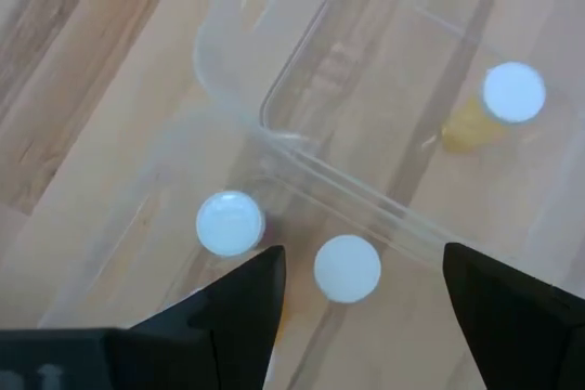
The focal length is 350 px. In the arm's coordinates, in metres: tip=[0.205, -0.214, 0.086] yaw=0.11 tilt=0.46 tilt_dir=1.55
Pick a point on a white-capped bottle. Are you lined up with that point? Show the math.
White-capped bottle: at (347, 269)
Going straight down, the gripper lands at: (351, 255)
Error right in the image ≈ -0.002 m
Error up in the image ≈ -0.005 m
Image right, in the arm's axes = (cos(yaw), sin(yaw)) = (cos(0.11), sin(0.11)) = (0.994, 0.110)
Image up, in the arm's axes = (-sin(yaw), cos(yaw)) = (-0.110, 0.994)
Move = error right × image right + error up × image up = -0.002 × (0.994, 0.110) + (-0.005) × (-0.110, 0.994) = (-0.001, -0.005) m
New position = tip + move = (0.205, -0.214) + (-0.001, -0.005) = (0.204, -0.219) m
Distance to move = √((-0.001)² + (-0.005)²) = 0.005 m
Lined up (within 0.02 m)? 0.005 < 0.02, so yes
